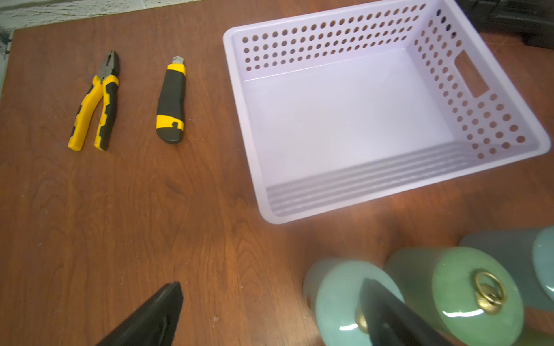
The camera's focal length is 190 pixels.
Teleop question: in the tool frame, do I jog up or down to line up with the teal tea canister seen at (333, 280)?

down

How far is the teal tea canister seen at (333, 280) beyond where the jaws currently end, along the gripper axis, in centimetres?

5.3

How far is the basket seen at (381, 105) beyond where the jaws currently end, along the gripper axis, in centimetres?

27.7

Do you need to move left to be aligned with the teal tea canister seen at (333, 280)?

no

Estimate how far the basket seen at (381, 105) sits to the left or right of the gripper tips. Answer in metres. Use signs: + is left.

-0.182

